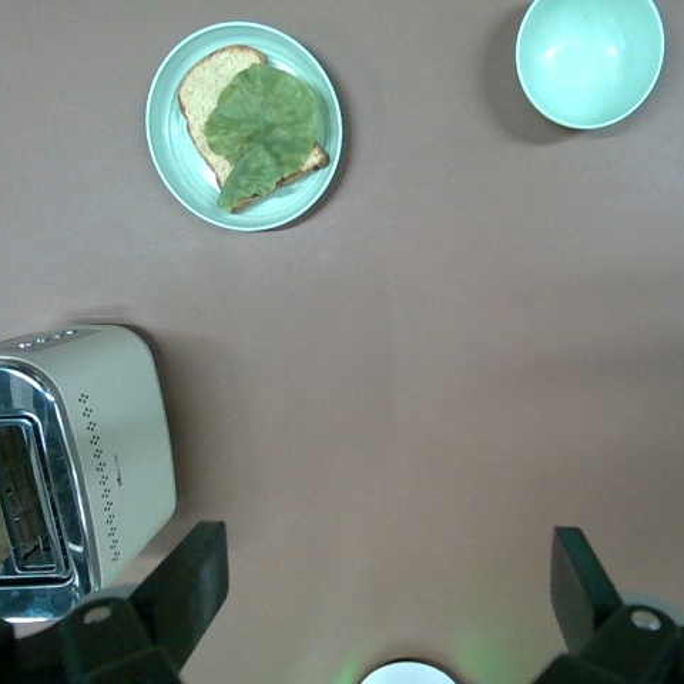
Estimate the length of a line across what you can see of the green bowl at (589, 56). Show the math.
True span ≈ 13.4 cm
Opposite edges: (516, 64), (661, 64)
Span in pixels = 661 − 516 = 145 px
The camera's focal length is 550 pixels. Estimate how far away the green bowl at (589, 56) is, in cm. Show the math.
Distance from the camera = focal length × true span ÷ span in pixels = 550 × 13.4 ÷ 145 = 50.8 cm
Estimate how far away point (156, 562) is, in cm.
68.6
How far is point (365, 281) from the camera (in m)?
0.605
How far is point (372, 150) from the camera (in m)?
0.577
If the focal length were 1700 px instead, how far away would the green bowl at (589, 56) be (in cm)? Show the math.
Distance from the camera = focal length × true span ÷ span in pixels = 1700 × 13.4 ÷ 145 = 157.1 cm
